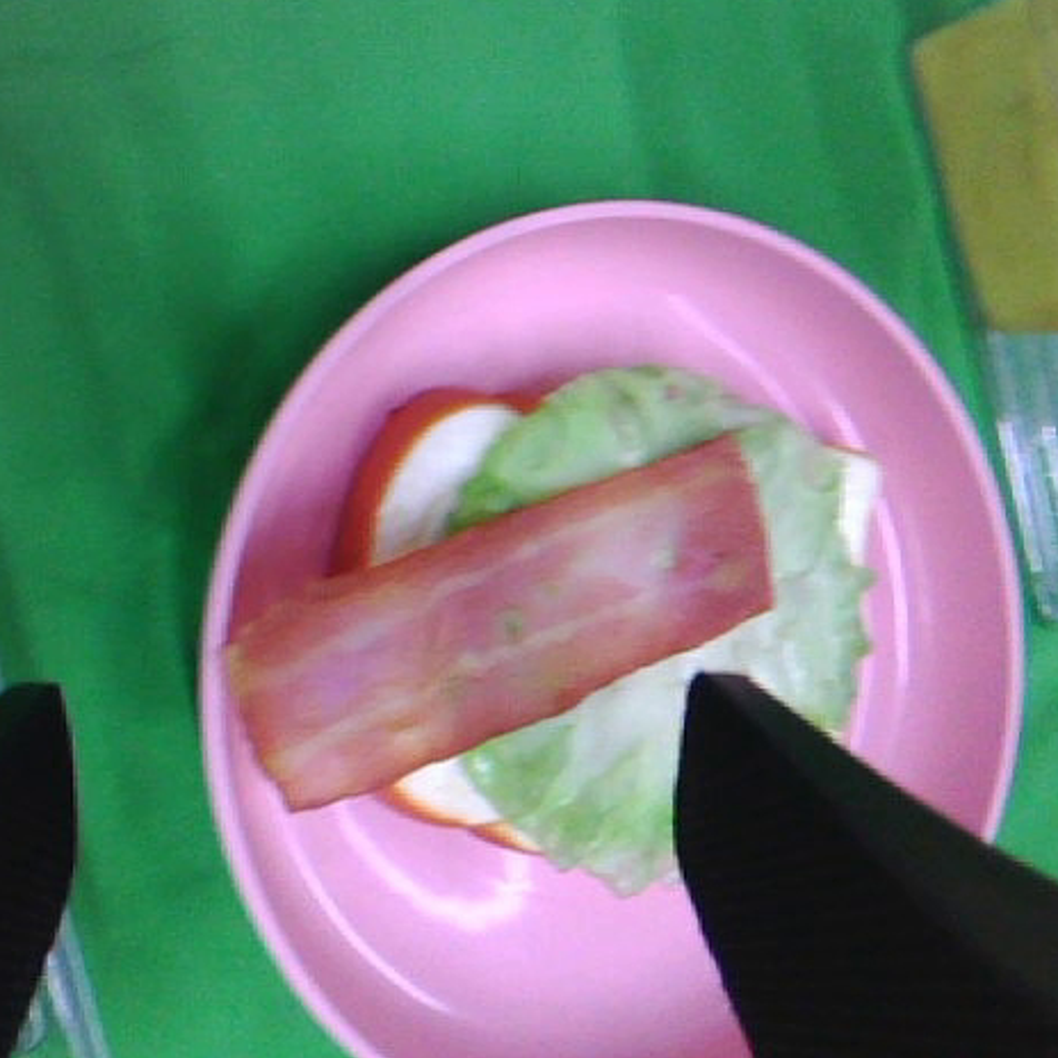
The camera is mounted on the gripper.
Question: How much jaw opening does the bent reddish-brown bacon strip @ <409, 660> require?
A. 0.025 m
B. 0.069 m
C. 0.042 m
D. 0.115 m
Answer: C

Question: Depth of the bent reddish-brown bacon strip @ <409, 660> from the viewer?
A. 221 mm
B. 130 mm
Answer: A

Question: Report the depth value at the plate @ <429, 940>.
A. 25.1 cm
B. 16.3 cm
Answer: A

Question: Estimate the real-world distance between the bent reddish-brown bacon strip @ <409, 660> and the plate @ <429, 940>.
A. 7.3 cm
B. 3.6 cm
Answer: A

